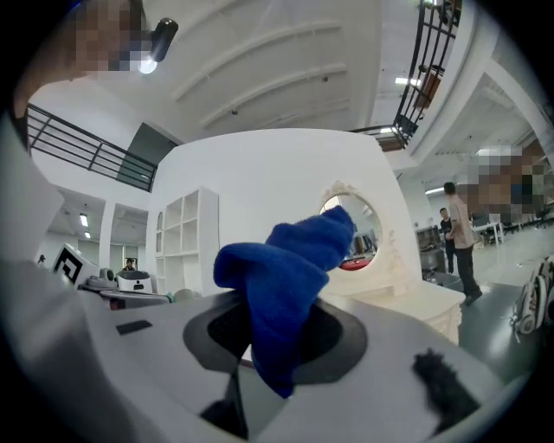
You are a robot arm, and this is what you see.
Is the blue cloth @ [285, 268] at less than 0.039 m from the camera?
(A) No
(B) Yes
A

Estimate the true distance between the spot at [255, 175] and the blue cloth @ [285, 268].
(A) 1.32 m
(B) 2.00 m
A

Does the camera see the spot at [171, 174] from a shorter distance than the spot at [219, 163]?
(A) No
(B) Yes
A

What's the distance between the spot at [219, 163] and the spot at [273, 170]?
(A) 0.42 m
(B) 0.81 m
(C) 1.56 m
B

Let me know the depth of the spot at [255, 175].
(A) 0.59 m
(B) 1.26 m
B

